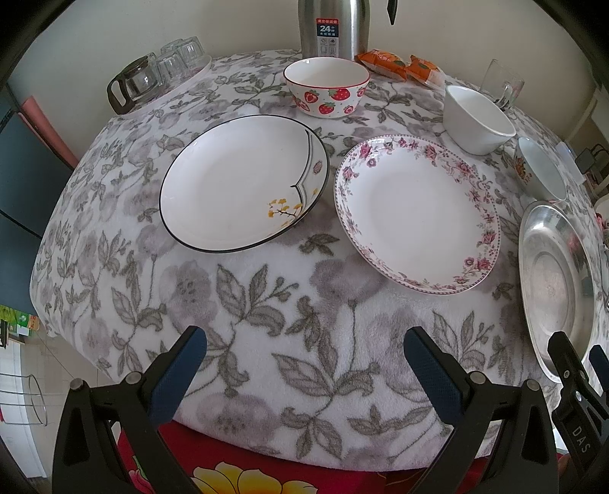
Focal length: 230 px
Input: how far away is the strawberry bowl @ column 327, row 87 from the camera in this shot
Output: The strawberry bowl @ column 327, row 87 sits about 8.2in away.
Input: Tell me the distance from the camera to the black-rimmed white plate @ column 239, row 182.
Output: The black-rimmed white plate @ column 239, row 182 sits about 9.4in away.
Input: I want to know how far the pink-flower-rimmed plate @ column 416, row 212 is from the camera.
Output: 8.3in from the camera.
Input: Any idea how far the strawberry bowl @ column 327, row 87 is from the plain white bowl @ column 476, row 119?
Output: Around 7.3in, point to point.
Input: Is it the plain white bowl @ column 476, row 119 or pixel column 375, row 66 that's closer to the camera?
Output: The plain white bowl @ column 476, row 119, by the look of it.
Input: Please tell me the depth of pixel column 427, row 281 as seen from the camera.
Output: About 7.2in from the camera.
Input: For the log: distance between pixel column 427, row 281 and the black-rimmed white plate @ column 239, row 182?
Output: Looks like 8.4in.
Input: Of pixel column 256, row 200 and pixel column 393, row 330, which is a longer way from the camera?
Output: The more distant is pixel column 256, row 200.
